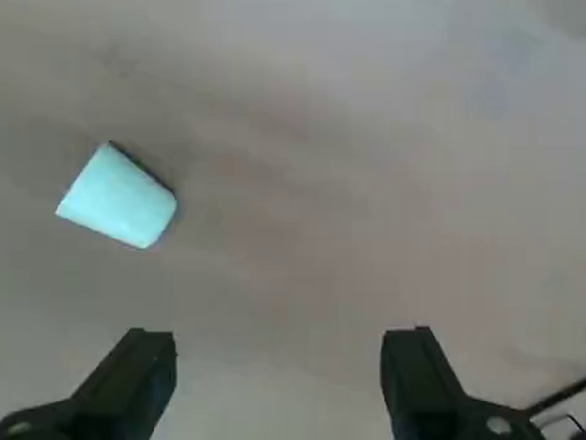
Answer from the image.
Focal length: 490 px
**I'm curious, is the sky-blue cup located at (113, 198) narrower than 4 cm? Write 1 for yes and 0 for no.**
0

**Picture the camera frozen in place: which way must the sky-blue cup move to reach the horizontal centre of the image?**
right

